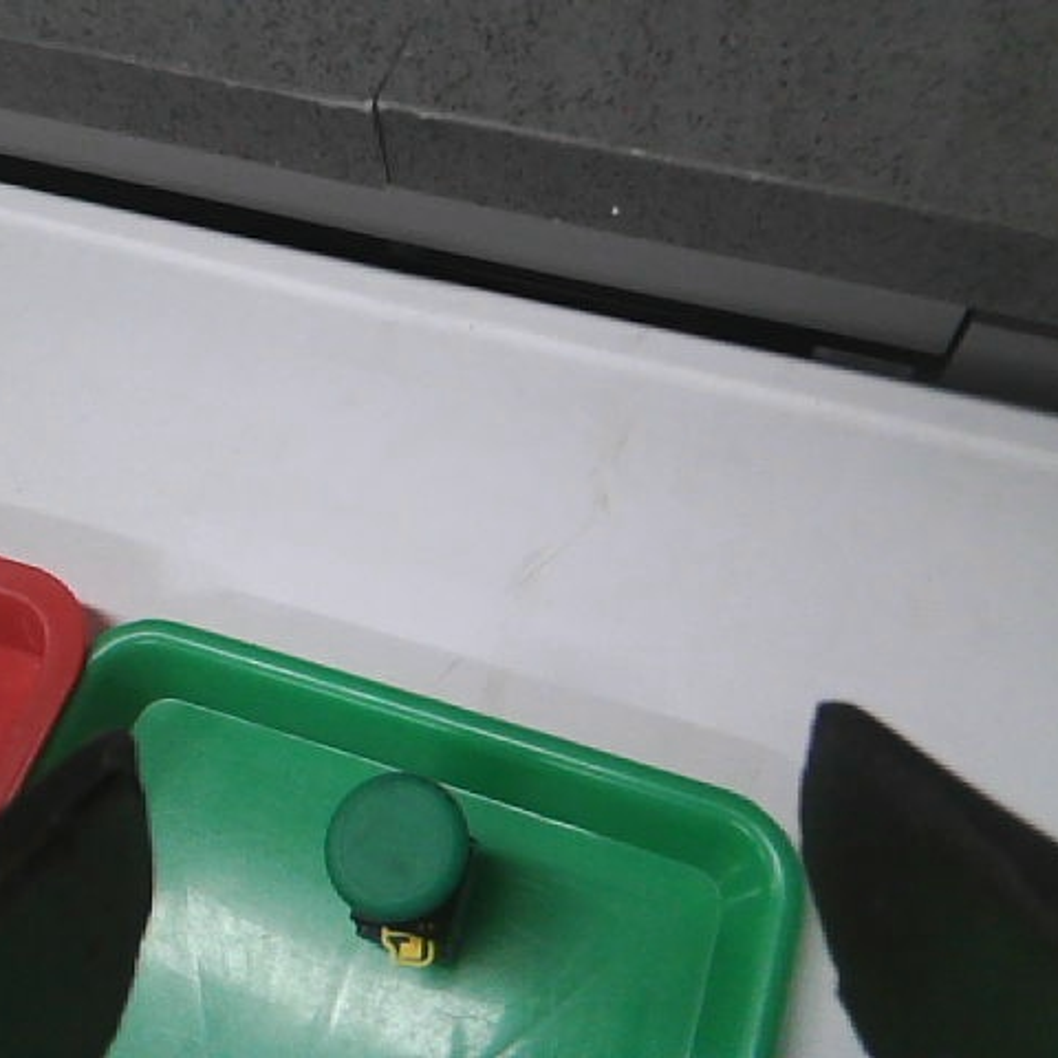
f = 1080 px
The green button at <397, 836> narrower than 5.5 cm? Return a boolean. Answer: true
Would a person carrying the green button at <397, 836> over to the green tray at <633, 898> have to move it toward the right or the left side of the photo? Answer: right
